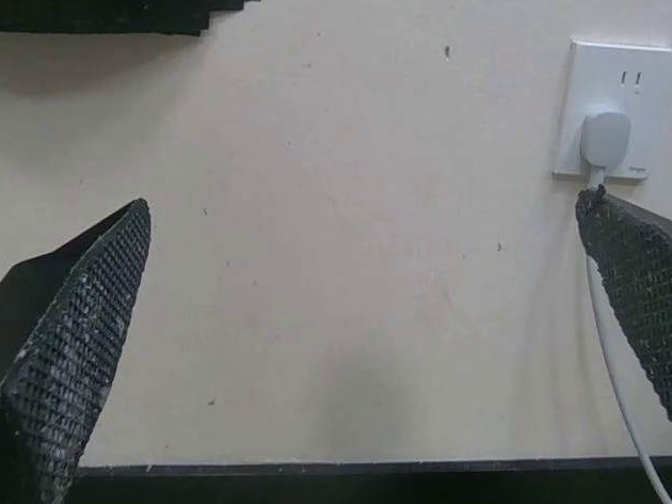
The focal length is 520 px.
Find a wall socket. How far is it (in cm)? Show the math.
Pixel: (616, 103)
Edge pixels: (566, 104), (663, 118)
Size in pixels = √((663 − 566)² + (118 − 104)²) = 98 px
Real size ≈ 8.7 cm
Depth = focal length × real size ÷ size in pixels = 520 × 8.7 ÷ 98 = 46.2 cm
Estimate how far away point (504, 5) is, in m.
0.412
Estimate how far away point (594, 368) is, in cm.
50.5
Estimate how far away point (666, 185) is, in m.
0.457
